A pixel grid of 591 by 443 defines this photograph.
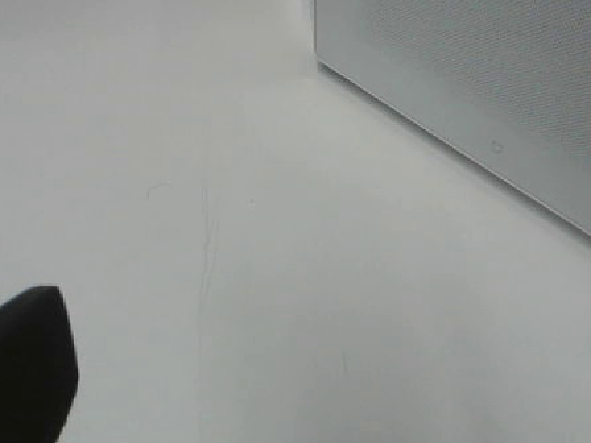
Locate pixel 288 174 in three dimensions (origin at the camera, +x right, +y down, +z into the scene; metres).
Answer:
(-0.005, -0.034, 0.478)

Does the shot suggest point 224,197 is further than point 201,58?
No

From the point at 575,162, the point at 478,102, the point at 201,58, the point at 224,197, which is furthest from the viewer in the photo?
the point at 201,58

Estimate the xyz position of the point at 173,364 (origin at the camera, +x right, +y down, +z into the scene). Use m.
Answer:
(-0.070, 0.082, 0.396)

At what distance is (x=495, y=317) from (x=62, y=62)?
1.333 feet

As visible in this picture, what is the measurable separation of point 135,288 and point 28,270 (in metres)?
0.072

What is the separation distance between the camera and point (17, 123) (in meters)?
0.518

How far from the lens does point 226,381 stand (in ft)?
1.272

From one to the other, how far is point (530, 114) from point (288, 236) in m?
0.177

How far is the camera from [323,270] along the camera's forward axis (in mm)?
428

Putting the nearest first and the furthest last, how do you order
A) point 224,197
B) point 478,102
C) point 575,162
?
point 575,162 < point 478,102 < point 224,197

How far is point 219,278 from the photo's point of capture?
42.8 centimetres

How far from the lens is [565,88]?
363mm

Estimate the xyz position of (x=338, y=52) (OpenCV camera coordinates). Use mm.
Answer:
(34, -135, 509)

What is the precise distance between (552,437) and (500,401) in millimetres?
31

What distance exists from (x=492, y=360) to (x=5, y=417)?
0.329 meters

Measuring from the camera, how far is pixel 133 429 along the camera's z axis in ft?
1.229

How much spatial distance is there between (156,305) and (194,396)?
6.5 cm

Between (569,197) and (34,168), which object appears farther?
(34,168)

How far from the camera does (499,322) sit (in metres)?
0.401

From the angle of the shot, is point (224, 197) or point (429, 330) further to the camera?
point (224, 197)

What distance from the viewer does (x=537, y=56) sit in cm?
36.3

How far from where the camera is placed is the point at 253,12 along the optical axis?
0.595 m
